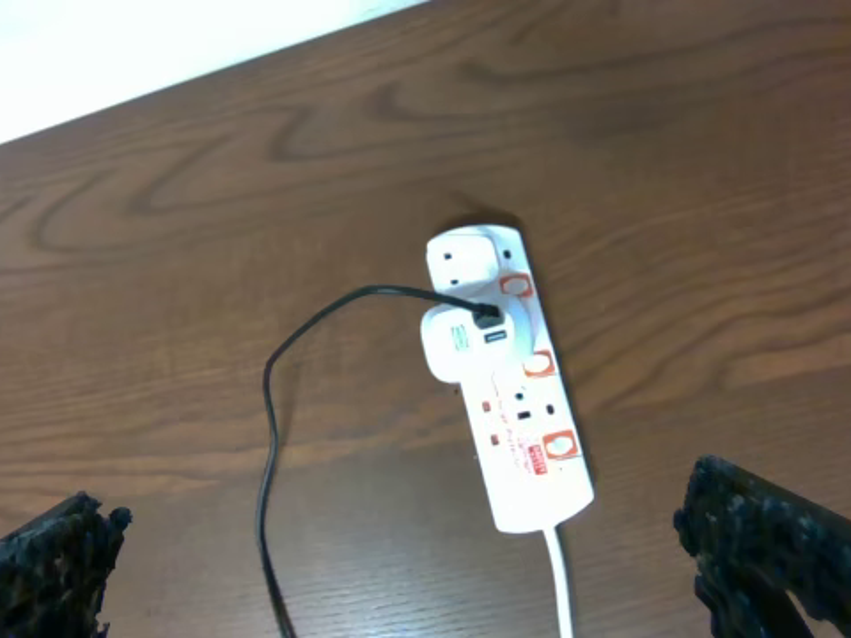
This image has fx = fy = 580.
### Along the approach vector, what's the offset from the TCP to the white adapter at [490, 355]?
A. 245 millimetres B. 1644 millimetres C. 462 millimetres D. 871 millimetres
A.

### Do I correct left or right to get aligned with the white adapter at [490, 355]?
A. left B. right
B.

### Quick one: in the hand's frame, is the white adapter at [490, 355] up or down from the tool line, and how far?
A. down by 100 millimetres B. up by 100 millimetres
A.

